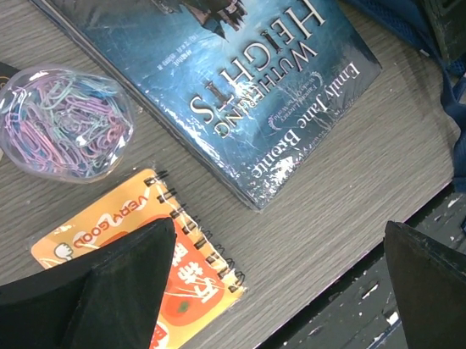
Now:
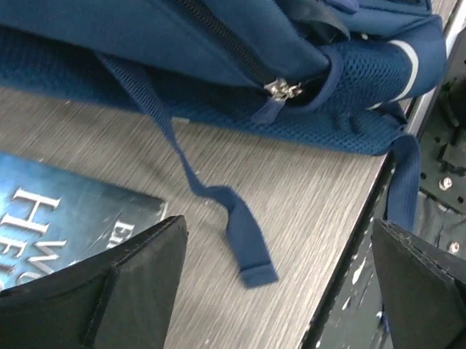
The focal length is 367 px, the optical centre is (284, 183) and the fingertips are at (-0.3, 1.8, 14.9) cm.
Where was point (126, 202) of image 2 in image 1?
[362, 52]
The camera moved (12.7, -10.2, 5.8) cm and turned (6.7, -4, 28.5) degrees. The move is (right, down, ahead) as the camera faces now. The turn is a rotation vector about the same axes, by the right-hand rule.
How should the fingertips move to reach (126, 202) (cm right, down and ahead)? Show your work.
In image 1: (362, 52)
Lens distortion: small
With the camera's turn undone = (362, 52) rotated by (-6.7, 4, -28.5) degrees = (324, 69)
Parallax in x = 324 - 126 = 198 px
Pixels from centre = 324 - 284 = 40 px
Depth = (focal length * move right - pixels from centre * move ahead) / parallax = (367 * 12.7 - 40 * 5.8) / 198 = (4660.9 - 232) / 198 = 4428.9 / 198 = 22.4 cm
Right of the camera = (x - centre x) * depth / focal length = (126 - 284) * 22.4 / 367 = -9.6 cm
Down from the camera = (y - centre y) * depth / focal length = (202 - 183) * 22.4 / 367 = 1.2 cm
From the fingertips = (right, down, depth) - fingertips = (-9.6, 1.2, 22.4) - (-0.3, 1.8, 14.9) = (-9.3, -0.6, 7.5) cm
Between the fingers? no
